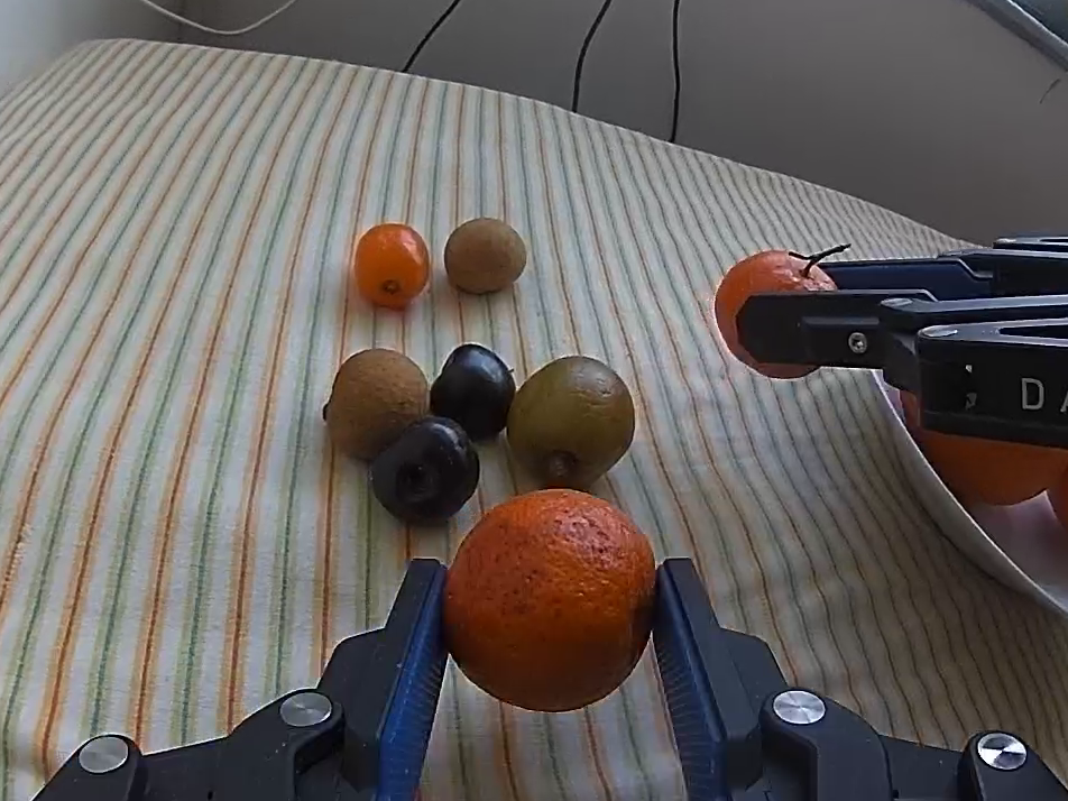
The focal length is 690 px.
[request] Which way across the photo must the striped cloth at <62, 351> be dragged so that it reaches the green-brown fruit at <572, 416>? Answer right or left.
[reply] Right.
[request] Is the green-brown fruit at <572, 416> slimmer than 7.5 cm?
[reply] Yes.
